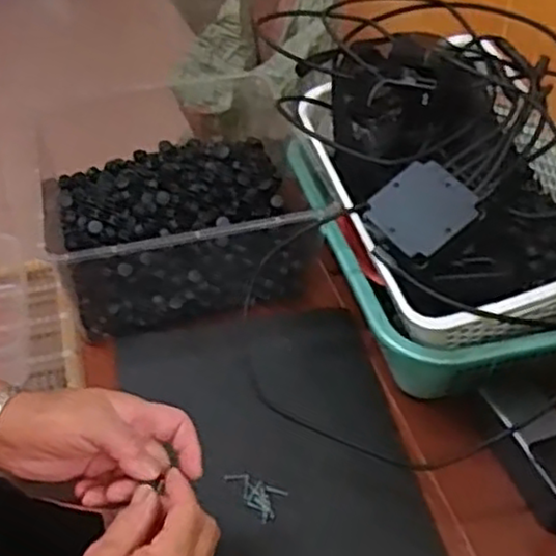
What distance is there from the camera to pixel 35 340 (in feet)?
3.54

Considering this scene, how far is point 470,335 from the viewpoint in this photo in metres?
0.67

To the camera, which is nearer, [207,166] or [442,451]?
[442,451]

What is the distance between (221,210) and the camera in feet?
2.78

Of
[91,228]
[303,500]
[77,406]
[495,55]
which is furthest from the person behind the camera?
[91,228]

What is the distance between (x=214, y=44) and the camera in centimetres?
110.4

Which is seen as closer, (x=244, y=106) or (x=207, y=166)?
(x=207, y=166)

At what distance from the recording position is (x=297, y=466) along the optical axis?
2.166 feet

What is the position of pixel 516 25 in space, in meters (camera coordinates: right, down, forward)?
(0.236, -0.250, 0.749)

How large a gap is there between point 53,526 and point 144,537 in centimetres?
22.0

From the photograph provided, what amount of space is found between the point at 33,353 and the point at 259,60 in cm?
55.4

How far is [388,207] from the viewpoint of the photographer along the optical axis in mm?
650

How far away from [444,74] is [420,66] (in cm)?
3.9

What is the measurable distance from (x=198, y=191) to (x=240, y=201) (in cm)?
4.9

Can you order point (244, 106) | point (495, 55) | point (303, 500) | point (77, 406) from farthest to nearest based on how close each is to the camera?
point (244, 106), point (495, 55), point (303, 500), point (77, 406)

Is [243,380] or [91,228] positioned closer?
[243,380]

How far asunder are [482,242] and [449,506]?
0.23 m

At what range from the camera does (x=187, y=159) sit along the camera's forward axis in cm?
89.6

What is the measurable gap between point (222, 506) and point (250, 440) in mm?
62

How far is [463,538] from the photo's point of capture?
2.100 ft

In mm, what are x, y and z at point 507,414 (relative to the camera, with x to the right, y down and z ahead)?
(200, 119, 682)

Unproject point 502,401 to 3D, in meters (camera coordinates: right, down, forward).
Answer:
(0.199, 0.109, 0.691)

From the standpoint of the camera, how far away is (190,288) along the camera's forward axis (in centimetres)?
79.4
